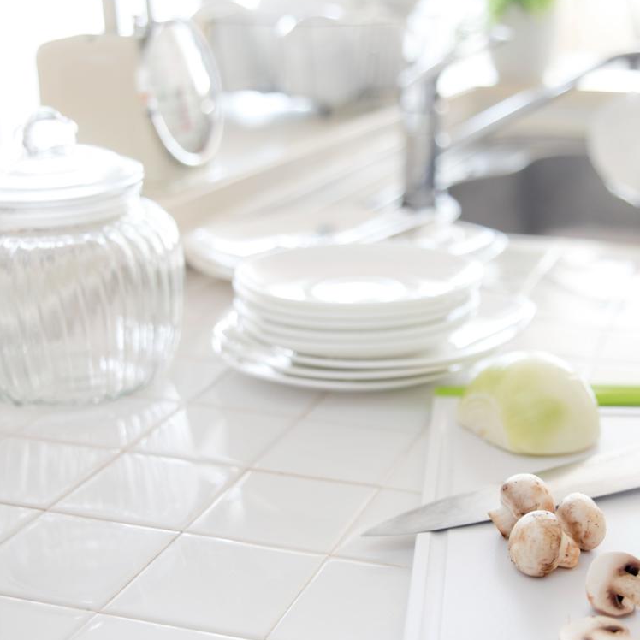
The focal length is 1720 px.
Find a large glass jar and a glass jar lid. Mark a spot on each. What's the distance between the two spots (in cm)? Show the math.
Large glass jar: at (64, 272), depth: about 128.7 cm
Glass jar lid: at (53, 170), depth: about 127.2 cm
Offset across the image: about 7.5 cm
Depth offset = 128.7 - 127.2 = 1.5 cm
Total distance = sqrt(offset across the image^2 + depth offset^2) = sqrt(7.5^2 + 1.5^2) = 7.6 cm
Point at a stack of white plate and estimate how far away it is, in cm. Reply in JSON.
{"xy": [362, 317], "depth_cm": 129.0}
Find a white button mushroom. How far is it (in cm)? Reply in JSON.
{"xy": [541, 545], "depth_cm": 102.0}
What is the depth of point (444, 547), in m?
1.072
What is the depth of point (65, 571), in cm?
107.0
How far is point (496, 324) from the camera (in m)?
1.367
